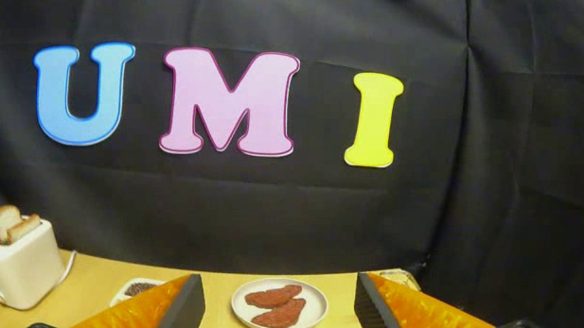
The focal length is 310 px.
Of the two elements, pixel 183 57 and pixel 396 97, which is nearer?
pixel 183 57

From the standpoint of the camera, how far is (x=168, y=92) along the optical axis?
2.364 feet

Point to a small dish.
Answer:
(134, 288)

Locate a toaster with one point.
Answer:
(15,263)

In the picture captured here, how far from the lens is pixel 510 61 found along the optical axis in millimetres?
721

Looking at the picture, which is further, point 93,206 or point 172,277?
point 93,206

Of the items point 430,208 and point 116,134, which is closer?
point 116,134

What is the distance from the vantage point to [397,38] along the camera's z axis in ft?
2.674

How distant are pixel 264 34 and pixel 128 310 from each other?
79.0 centimetres

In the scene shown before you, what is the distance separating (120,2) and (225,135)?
537 millimetres

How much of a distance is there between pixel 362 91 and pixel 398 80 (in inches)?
5.03

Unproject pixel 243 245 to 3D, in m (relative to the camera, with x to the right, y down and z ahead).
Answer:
(-0.132, 0.259, 0.824)

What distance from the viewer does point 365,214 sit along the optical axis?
881 mm

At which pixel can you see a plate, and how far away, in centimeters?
(309, 319), 53.0 centimeters

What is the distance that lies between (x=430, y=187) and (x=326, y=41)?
59.6cm

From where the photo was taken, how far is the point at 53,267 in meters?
0.504

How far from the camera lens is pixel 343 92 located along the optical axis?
809mm

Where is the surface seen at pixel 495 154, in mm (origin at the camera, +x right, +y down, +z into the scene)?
(607, -27, 784)

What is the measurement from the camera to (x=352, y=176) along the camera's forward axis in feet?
2.794

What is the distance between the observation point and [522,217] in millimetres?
672
